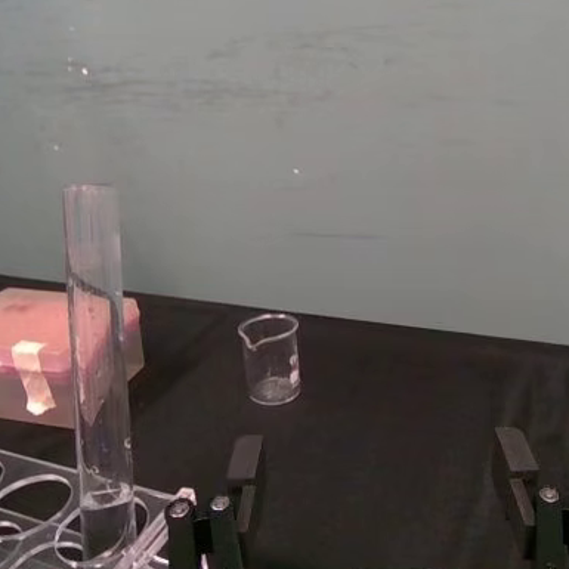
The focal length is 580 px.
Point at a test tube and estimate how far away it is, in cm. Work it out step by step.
Position in the image: (95, 402)
Edges: (73, 374), (125, 372)
Apparent size = √((125 - 73)² + (374 - 372)²) = 52 px
Physical size ≈ 1.9 cm
Depth = focal length × physical size / apparent size = 580 × 1.9 / 52 = 21.2 cm
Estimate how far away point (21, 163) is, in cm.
94.4
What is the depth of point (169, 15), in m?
0.767
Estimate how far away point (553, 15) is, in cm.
62.2
